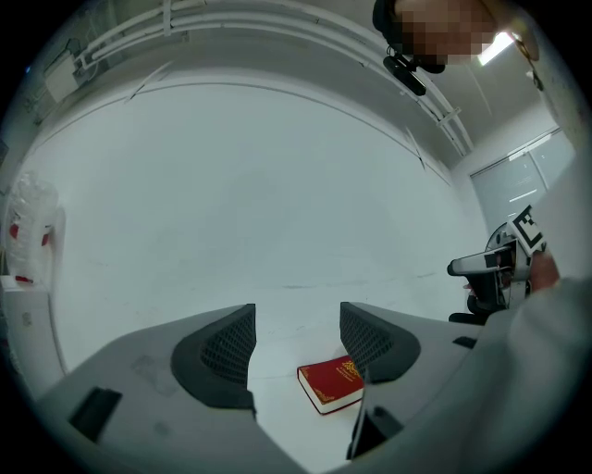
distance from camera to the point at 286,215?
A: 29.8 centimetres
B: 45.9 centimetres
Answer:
B
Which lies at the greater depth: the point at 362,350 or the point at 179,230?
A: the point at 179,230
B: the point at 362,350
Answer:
A
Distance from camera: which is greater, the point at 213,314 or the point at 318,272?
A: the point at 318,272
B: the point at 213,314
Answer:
A
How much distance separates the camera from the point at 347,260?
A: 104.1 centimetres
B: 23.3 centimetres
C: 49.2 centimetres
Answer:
C
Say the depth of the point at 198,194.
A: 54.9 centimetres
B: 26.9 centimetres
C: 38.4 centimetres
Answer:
C
